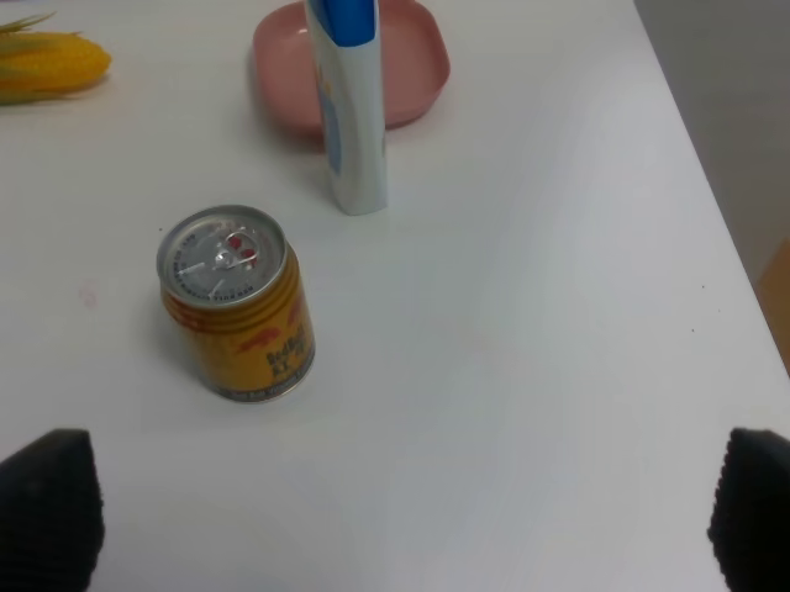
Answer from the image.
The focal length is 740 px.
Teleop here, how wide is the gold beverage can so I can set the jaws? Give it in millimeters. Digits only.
59
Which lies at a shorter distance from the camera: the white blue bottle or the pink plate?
white blue bottle
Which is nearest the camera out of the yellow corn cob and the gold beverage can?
gold beverage can
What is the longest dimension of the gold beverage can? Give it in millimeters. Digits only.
103
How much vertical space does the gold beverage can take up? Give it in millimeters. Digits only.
86
